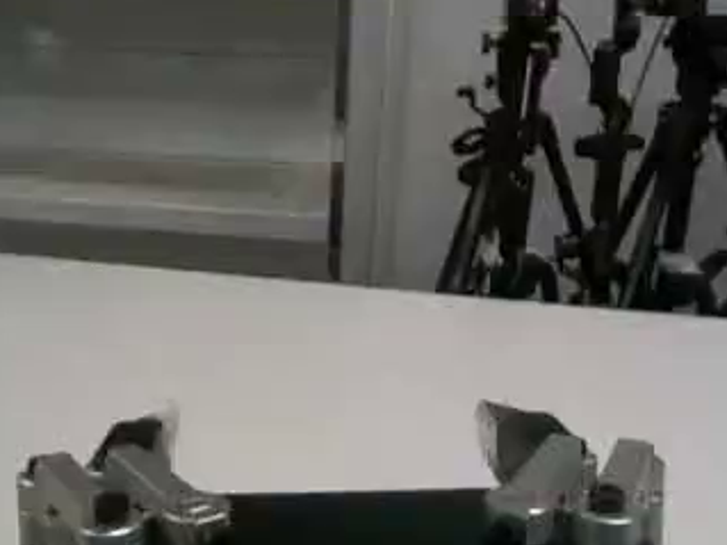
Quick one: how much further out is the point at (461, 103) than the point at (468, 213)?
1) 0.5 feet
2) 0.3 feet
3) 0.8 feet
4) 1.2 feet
3
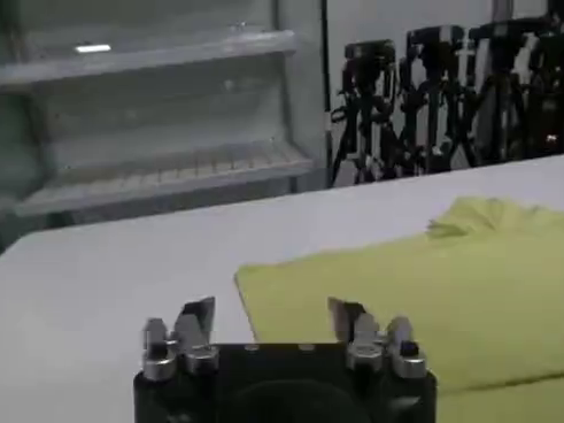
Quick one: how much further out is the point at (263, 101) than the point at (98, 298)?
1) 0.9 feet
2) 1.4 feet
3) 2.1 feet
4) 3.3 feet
4
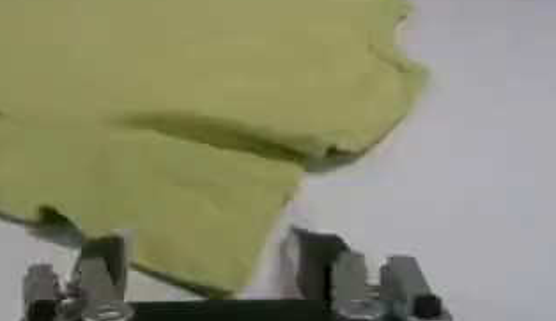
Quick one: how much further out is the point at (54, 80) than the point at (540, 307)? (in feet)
0.4 feet
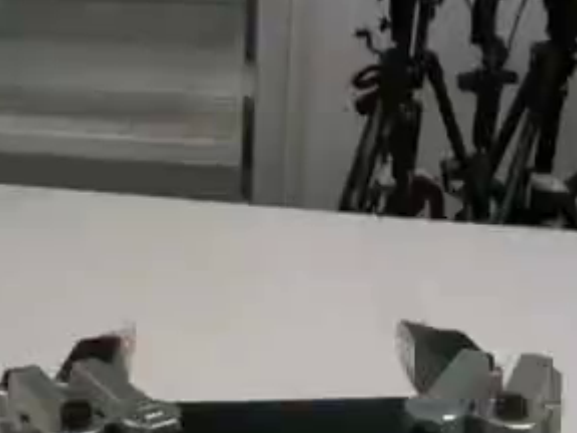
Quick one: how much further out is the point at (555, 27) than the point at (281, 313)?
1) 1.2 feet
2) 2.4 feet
2
